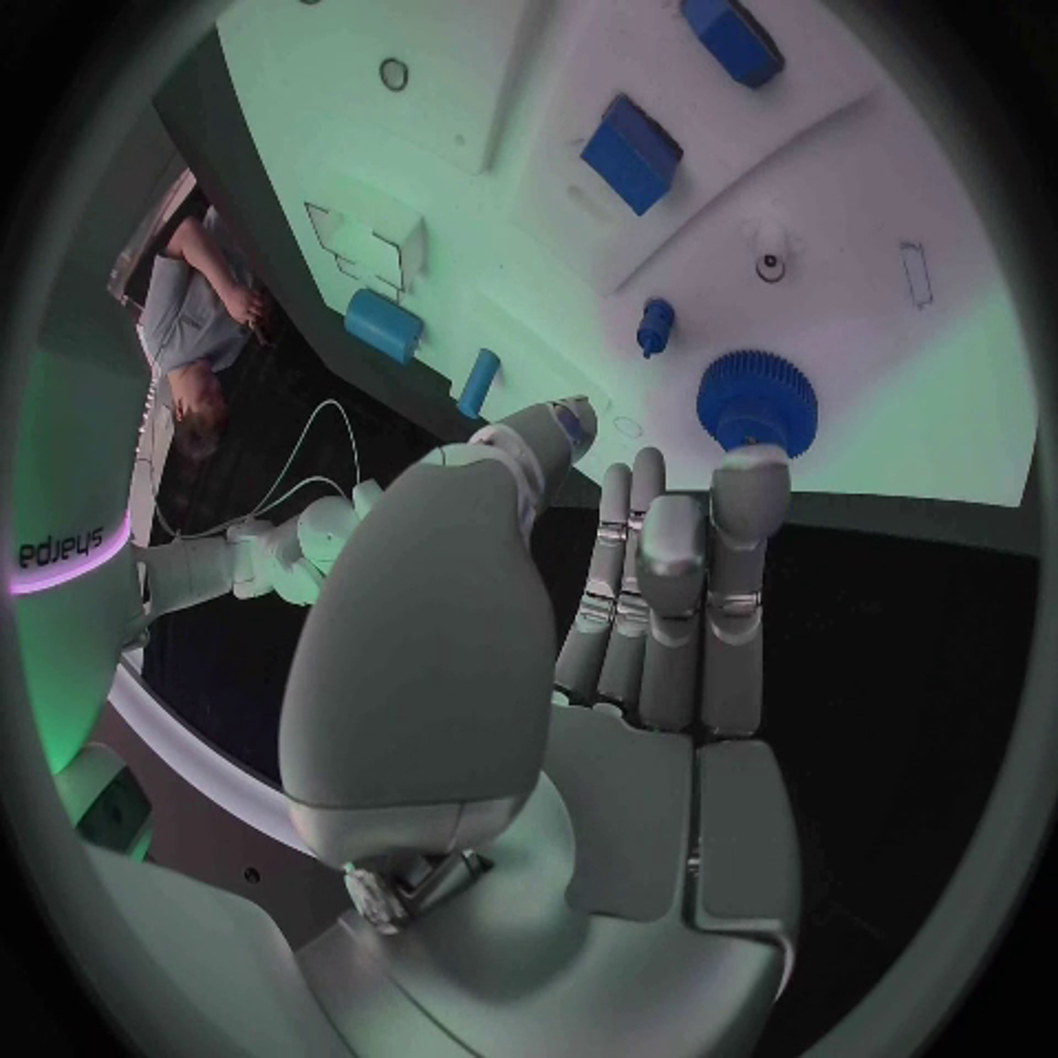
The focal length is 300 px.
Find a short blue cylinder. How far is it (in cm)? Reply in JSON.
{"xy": [373, 318], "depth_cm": 19.8}
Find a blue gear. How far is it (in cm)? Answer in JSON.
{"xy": [748, 395], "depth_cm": 11.1}
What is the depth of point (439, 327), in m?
0.215
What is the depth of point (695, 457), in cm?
20.4
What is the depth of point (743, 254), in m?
0.071
